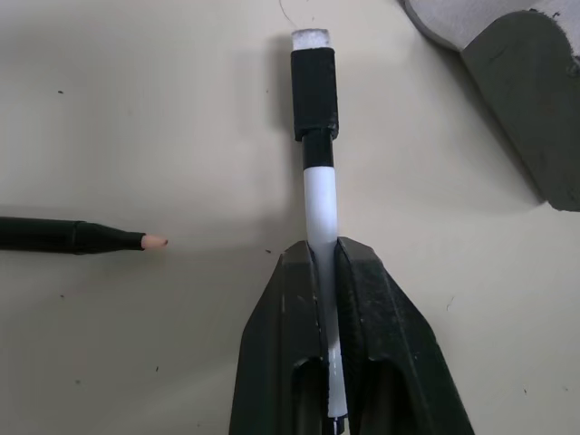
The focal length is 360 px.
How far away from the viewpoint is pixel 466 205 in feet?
0.358

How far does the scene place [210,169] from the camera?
0.344 feet

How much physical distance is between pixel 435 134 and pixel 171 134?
0.266 feet

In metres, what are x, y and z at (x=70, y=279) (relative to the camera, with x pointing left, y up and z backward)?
(0.061, -0.017, -0.099)

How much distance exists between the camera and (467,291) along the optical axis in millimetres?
105

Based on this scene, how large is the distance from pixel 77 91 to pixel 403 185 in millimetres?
103

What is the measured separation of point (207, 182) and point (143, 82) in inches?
1.47

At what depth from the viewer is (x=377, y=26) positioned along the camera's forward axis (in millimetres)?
115

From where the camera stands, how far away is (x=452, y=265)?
106 millimetres

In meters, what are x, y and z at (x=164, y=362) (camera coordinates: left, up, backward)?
(0.034, -0.039, -0.097)

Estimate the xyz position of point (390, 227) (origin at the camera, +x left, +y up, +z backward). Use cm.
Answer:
(-3.0, -0.2, -10.5)

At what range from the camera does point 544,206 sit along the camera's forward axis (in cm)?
11.1

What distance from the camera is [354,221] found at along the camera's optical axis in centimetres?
10.4

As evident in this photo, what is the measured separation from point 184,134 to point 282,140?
29 mm

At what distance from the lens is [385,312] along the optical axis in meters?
0.066

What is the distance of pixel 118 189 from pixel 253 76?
5.3cm

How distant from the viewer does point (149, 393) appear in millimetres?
96
